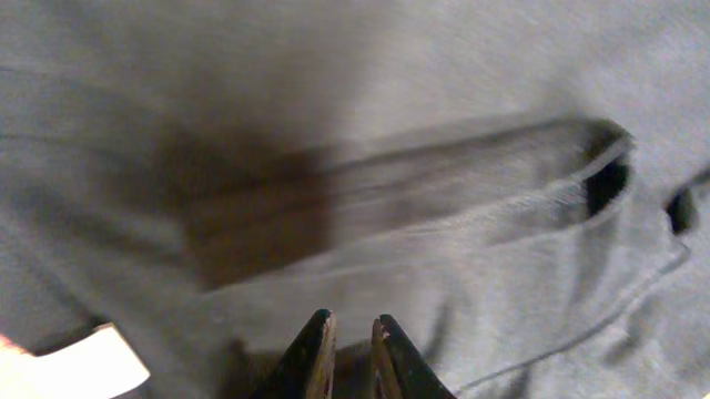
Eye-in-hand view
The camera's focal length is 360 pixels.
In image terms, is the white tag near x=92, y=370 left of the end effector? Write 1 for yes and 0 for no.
1
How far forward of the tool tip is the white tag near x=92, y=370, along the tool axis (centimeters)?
2.2 cm
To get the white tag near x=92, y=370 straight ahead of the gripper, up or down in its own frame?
down
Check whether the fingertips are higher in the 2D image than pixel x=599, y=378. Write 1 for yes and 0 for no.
1
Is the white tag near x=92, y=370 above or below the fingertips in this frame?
below
